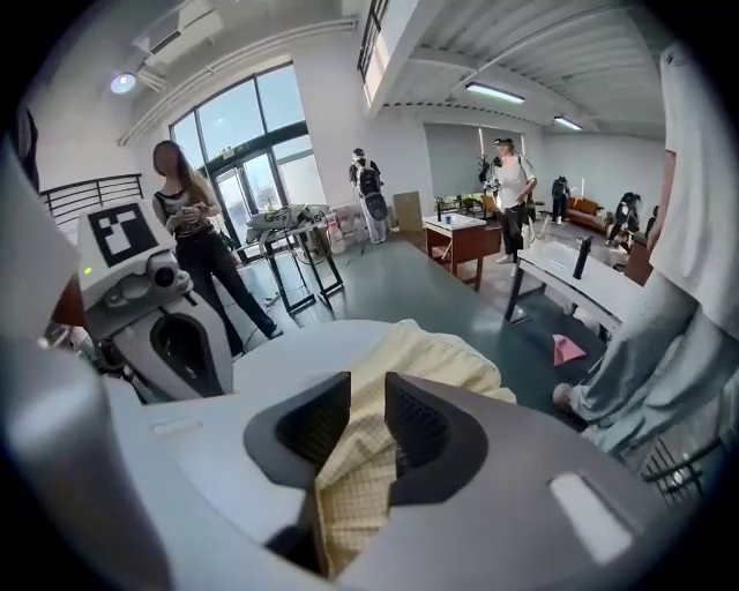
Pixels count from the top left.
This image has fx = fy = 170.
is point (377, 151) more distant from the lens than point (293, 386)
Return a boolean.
True

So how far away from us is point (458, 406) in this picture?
61mm.

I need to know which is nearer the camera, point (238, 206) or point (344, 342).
Point (344, 342).

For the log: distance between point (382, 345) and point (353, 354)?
48mm.

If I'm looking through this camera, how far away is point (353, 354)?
267mm.

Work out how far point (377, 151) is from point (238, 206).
3422mm.

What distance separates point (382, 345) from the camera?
271mm.

